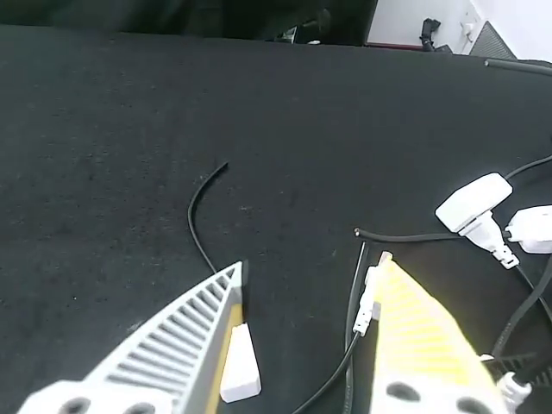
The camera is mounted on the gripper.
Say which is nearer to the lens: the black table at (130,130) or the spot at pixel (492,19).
The black table at (130,130).
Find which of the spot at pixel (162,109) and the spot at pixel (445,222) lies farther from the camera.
The spot at pixel (162,109).
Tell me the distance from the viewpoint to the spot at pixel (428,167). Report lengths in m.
0.31 metres.
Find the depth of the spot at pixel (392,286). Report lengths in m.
0.12 metres.
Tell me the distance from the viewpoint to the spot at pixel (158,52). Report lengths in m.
0.38 metres.
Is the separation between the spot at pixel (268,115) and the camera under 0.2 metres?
No.
